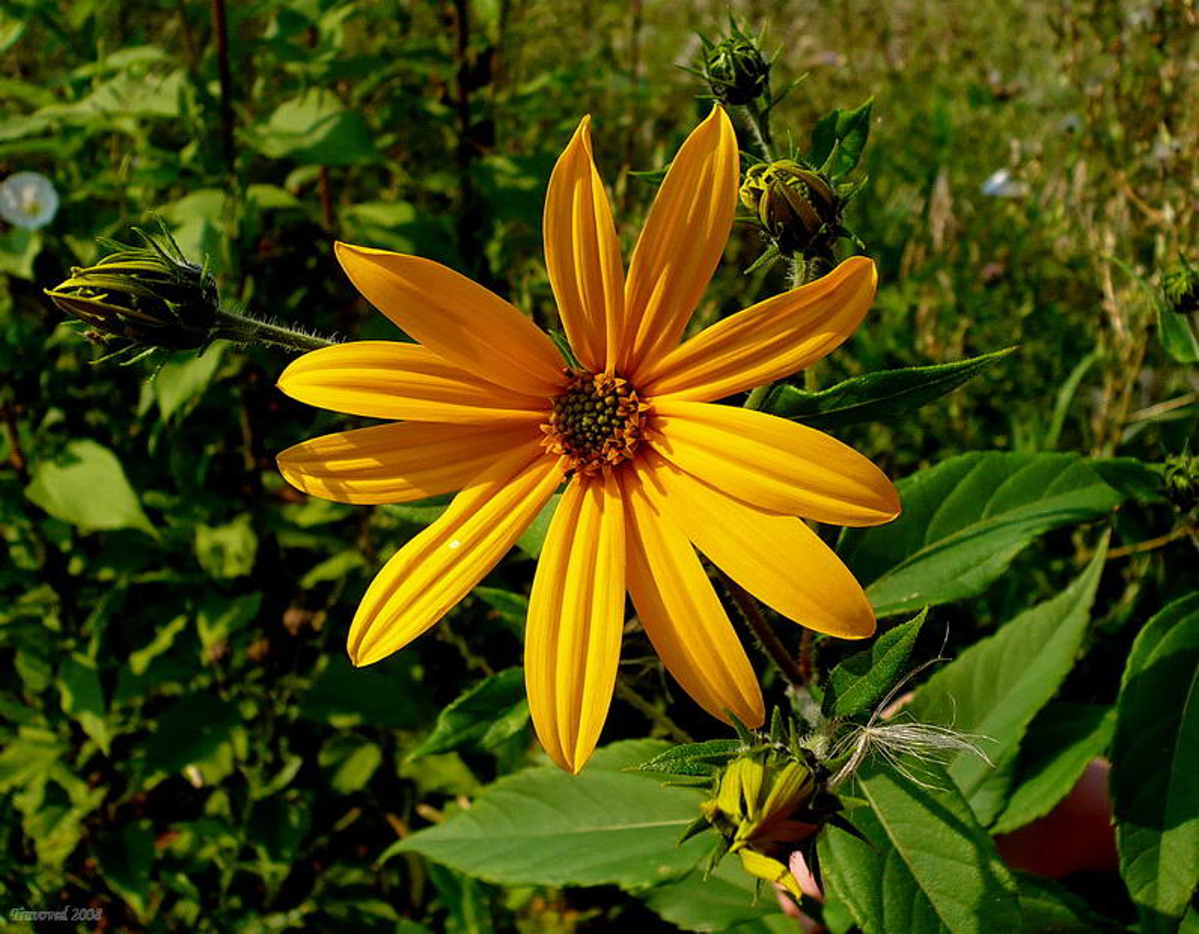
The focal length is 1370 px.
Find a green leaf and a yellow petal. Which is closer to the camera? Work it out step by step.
Green leaf: at (573, 827), depth ≈ 22.4 cm
Yellow petal: at (576, 621), depth ≈ 17.7 cm
Compare the depths: 17.7 < 22.4
Answer: yellow petal
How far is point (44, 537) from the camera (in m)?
0.306
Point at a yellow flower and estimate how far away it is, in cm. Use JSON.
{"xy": [600, 446], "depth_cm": 18.9}
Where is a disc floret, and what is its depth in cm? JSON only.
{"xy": [595, 422], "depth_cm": 19.0}
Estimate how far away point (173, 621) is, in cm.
30.0
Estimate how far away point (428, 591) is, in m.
0.178
